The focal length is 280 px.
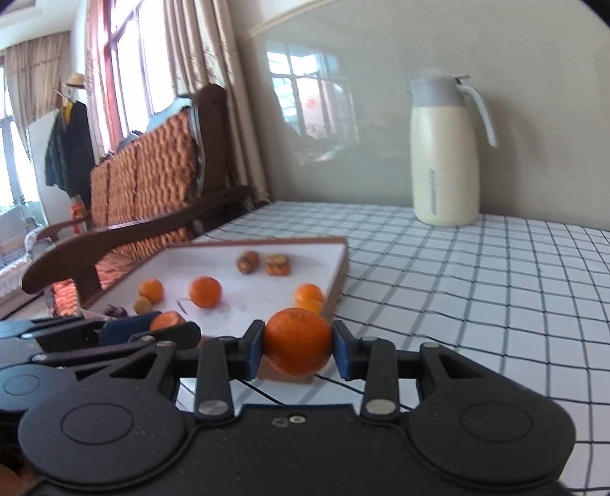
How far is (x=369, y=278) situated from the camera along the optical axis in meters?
0.361

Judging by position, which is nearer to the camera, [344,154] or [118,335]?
[118,335]

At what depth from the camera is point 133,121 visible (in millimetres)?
1531

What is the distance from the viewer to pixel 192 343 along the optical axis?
0.170m

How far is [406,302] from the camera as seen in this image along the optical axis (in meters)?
0.298

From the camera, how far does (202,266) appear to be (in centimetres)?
46.8

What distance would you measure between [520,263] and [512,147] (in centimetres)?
28.4

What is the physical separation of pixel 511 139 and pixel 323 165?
0.479 metres

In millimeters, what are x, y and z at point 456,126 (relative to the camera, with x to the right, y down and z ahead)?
(263, -222, 385)

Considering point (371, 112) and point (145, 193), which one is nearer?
point (371, 112)

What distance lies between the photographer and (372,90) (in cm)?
55.7

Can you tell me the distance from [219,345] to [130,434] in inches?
1.90

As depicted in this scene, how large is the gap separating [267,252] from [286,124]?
489 mm

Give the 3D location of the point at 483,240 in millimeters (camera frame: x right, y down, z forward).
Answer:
(300, -30, 391)

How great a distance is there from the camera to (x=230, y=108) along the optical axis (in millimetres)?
761

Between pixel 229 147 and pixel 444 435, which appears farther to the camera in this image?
pixel 229 147

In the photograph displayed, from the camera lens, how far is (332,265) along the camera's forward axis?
1.269 feet

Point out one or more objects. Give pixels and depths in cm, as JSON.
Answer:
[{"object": "black grid", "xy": [457, 290], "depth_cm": 29.6}]
